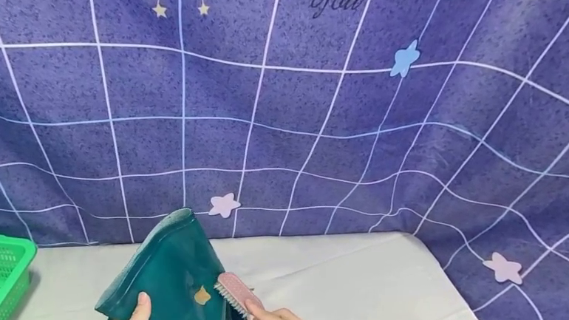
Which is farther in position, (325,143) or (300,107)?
(325,143)

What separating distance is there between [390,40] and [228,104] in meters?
0.225

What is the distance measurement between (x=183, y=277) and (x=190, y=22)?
1.127 ft

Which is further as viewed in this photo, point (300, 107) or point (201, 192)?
point (201, 192)

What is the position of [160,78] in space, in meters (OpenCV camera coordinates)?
(-0.170, -0.123, 0.477)

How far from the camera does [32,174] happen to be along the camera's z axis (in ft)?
1.741

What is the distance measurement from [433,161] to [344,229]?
0.769ft

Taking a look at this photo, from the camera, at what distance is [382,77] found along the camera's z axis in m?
0.521

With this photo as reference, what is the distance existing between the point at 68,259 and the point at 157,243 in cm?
34.8

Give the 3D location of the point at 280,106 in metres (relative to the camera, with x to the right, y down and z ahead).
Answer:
(-0.007, -0.081, 0.508)

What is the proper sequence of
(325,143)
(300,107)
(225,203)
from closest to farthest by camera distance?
1. (300,107)
2. (325,143)
3. (225,203)

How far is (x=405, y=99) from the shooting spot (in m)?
0.579

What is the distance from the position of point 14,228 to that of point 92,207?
0.189 meters

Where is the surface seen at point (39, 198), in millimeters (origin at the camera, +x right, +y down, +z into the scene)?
(-429, 71, 557)

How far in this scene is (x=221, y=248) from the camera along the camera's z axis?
27.64 inches

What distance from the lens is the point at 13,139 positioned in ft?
1.539

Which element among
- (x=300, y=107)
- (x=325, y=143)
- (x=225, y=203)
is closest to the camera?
(x=300, y=107)

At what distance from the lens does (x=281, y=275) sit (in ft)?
2.171

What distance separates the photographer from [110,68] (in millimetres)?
448

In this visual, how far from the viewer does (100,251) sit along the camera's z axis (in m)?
0.642

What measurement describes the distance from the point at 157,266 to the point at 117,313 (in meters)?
0.075

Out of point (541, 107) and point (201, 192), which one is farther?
point (201, 192)

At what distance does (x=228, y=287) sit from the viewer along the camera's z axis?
1.536 ft
